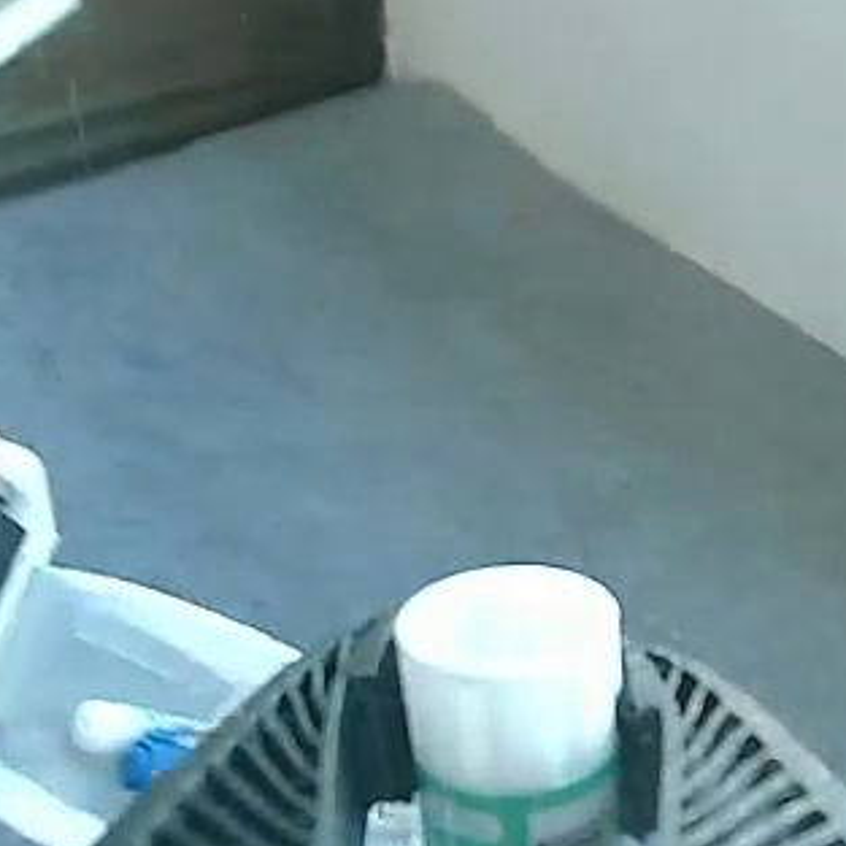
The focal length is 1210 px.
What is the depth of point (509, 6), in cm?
66.6
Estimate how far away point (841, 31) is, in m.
0.51
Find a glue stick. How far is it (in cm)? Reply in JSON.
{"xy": [525, 804], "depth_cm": 11.2}
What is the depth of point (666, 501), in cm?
50.8
